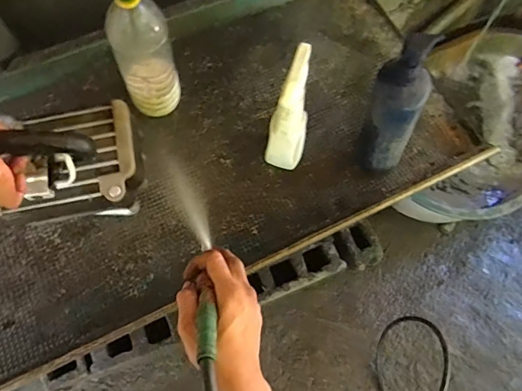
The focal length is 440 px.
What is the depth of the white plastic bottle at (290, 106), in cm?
68.7
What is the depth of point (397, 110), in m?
0.626
